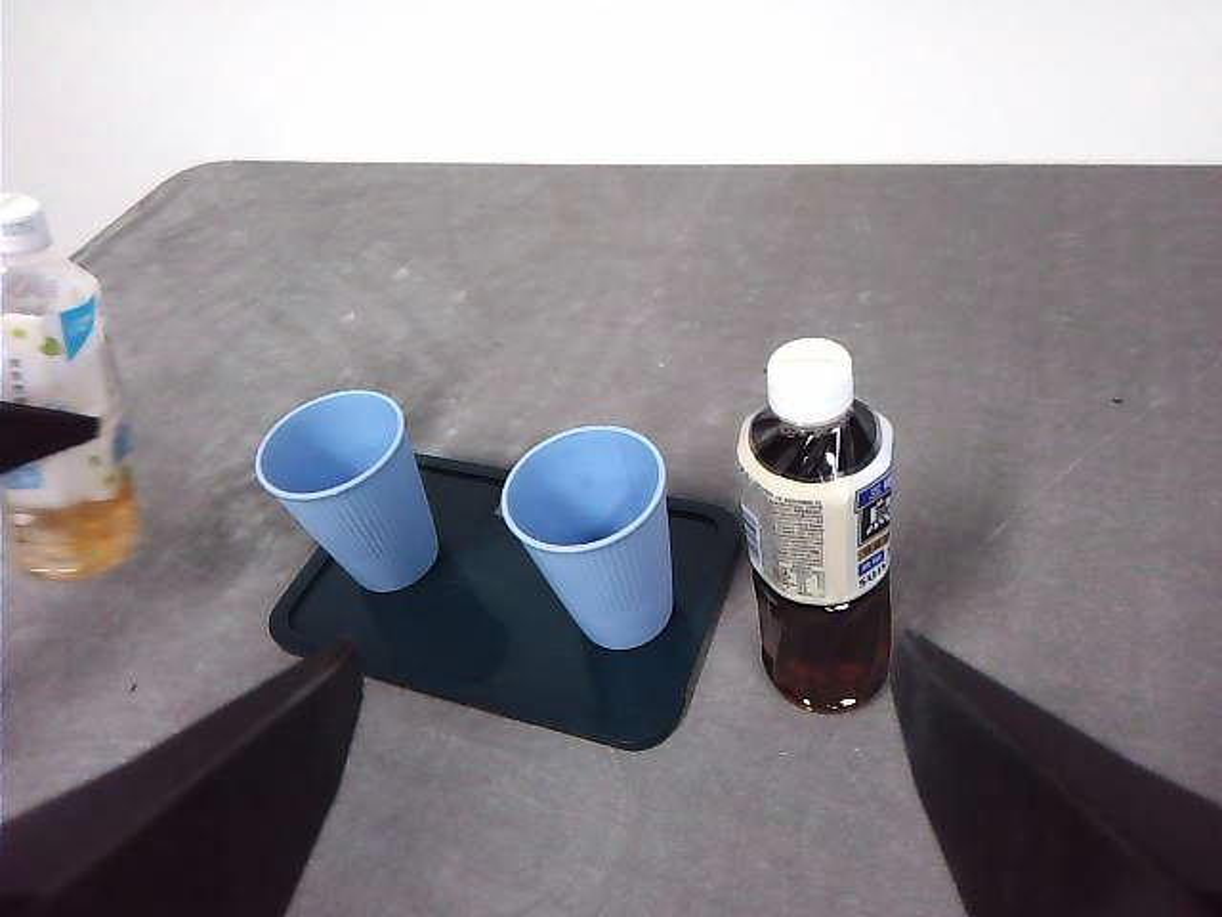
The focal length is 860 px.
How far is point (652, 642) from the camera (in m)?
0.472
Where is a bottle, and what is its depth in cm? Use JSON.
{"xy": [816, 447], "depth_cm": 31.8}
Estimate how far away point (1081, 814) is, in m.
0.079
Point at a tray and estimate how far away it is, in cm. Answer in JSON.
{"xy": [478, 635], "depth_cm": 49.4}
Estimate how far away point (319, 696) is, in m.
0.106
